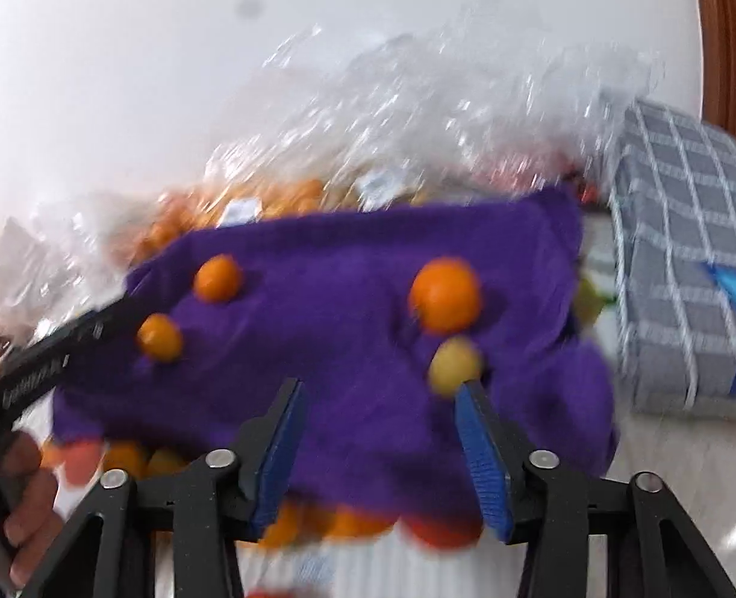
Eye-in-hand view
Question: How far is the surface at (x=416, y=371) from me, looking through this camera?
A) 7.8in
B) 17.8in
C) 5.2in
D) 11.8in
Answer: A

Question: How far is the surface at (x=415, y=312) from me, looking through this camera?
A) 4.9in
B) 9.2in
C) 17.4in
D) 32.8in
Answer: B

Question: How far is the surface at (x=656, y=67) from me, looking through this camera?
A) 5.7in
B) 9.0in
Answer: B

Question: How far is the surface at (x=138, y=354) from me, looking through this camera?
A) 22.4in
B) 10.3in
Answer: B

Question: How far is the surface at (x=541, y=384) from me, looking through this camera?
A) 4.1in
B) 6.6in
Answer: B

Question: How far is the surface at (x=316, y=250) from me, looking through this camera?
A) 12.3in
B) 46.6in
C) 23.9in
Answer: A

